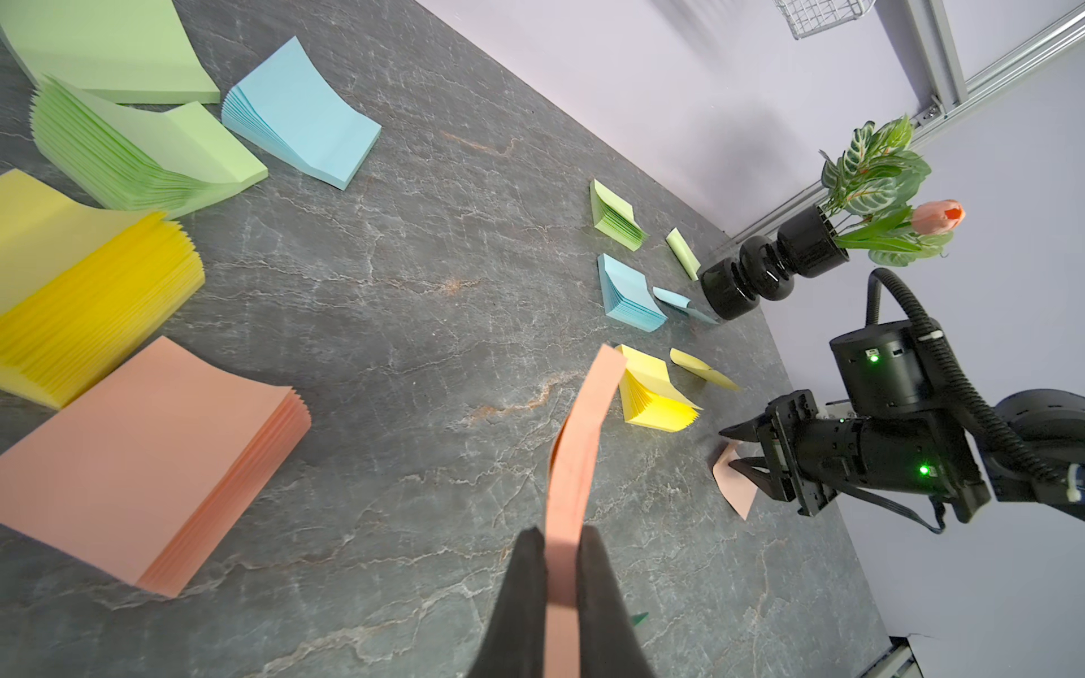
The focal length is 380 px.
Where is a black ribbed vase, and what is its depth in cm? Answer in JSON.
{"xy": [804, 252], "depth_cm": 53.3}
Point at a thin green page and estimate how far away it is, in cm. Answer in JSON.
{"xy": [114, 48], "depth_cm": 21.3}
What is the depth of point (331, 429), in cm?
21.3
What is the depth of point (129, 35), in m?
0.217
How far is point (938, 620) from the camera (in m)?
0.545
